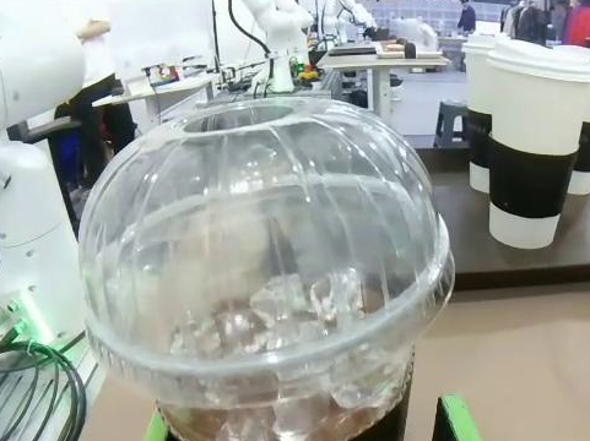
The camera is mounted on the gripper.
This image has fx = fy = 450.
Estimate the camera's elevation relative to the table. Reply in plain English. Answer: The camera is at 198 mm.
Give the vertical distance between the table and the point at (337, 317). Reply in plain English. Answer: Its height is 148 mm.
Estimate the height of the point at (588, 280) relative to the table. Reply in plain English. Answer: Its height is 0 mm.
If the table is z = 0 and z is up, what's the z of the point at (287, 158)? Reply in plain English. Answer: Its height is 173 mm.
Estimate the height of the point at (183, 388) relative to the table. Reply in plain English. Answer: It's 143 mm up.
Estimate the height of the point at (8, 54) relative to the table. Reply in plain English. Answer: It's 233 mm up.
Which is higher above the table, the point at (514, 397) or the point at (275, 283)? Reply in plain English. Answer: The point at (275, 283) is higher.
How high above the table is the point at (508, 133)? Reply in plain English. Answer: It's 109 mm up.
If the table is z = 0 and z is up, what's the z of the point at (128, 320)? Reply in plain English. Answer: It's 151 mm up.
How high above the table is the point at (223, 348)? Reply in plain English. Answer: It's 147 mm up.
